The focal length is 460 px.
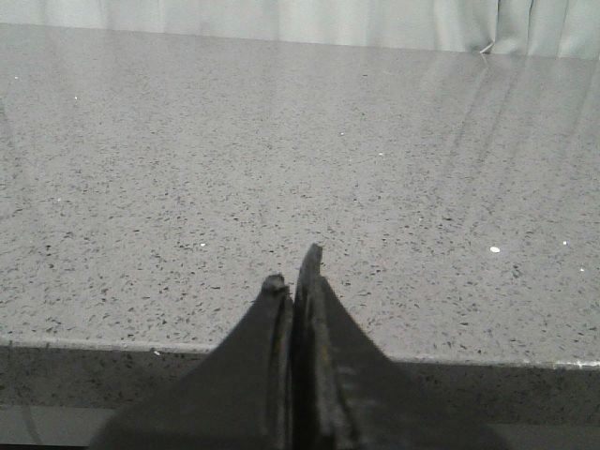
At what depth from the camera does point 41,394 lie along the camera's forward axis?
0.633ft

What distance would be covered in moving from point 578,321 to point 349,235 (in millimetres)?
117

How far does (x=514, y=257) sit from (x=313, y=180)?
136mm

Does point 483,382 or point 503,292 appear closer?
point 483,382

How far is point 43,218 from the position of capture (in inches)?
10.28

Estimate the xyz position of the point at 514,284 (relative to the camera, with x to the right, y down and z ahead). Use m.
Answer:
(0.107, 0.040, 0.233)

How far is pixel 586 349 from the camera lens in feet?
0.646

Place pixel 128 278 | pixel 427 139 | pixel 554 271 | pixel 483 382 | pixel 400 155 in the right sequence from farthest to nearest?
pixel 427 139, pixel 400 155, pixel 554 271, pixel 128 278, pixel 483 382

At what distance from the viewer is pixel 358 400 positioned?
66 millimetres

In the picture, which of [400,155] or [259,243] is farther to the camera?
[400,155]

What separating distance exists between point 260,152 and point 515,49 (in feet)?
1.924

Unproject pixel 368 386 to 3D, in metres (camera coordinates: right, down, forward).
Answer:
(0.010, 0.028, 0.070)

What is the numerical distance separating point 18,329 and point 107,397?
0.151ft

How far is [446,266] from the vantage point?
0.242 meters

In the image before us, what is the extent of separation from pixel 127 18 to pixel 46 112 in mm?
400

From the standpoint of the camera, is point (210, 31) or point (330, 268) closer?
point (330, 268)

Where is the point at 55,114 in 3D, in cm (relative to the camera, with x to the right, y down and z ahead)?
(-21.4, -7.8, 40.5)

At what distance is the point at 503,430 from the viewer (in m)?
0.201

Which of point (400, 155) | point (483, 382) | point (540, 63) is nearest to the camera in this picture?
point (483, 382)

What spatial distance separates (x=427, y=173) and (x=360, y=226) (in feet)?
0.318

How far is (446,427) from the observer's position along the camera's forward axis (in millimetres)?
61

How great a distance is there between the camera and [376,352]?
82 mm

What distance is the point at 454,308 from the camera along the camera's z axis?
21.4cm
